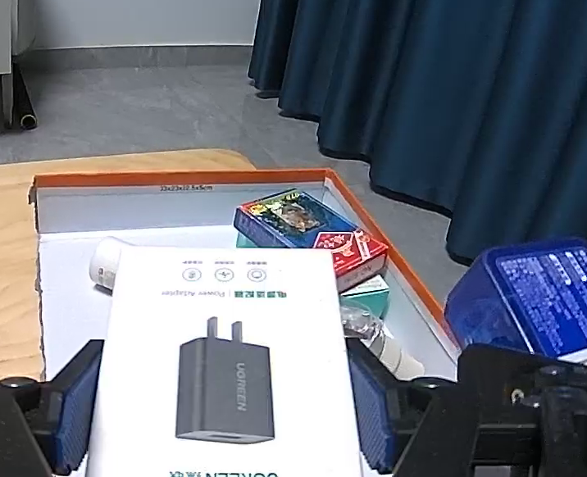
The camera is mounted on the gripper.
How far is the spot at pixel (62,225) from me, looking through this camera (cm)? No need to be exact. Roughly 38 cm.
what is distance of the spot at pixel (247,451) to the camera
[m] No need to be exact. Roughly 0.11 m.
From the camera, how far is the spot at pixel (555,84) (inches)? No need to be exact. Roughly 37 in.
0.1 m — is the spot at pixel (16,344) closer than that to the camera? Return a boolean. False
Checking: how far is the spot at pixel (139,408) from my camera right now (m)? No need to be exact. Roughly 0.11 m.
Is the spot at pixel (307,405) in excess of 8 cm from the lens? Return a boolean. True
